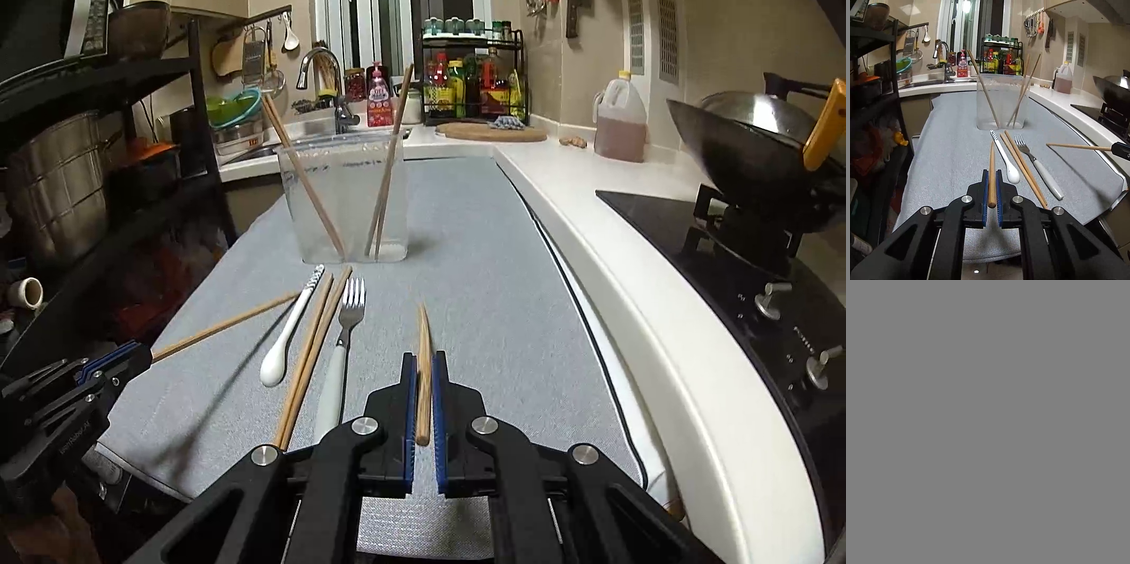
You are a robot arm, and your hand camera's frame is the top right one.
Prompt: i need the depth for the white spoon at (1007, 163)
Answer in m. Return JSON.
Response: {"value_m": 0.249}

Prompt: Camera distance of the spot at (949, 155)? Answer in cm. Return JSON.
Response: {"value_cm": 27.6}

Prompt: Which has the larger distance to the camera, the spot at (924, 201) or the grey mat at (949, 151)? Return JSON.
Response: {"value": "grey mat at (949, 151)"}

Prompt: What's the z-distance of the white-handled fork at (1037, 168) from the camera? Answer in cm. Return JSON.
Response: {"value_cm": 24.7}

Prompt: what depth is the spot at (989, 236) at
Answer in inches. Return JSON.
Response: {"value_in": 5.5}

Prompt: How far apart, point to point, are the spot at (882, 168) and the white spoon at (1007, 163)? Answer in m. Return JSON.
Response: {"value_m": 0.735}

